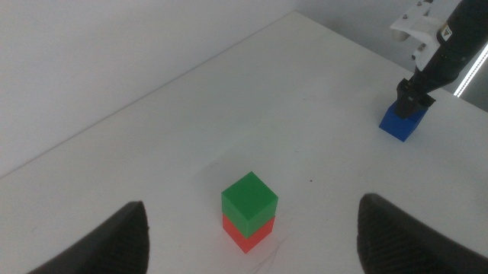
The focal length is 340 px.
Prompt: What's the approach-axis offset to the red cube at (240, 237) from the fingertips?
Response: 28.6 centimeters

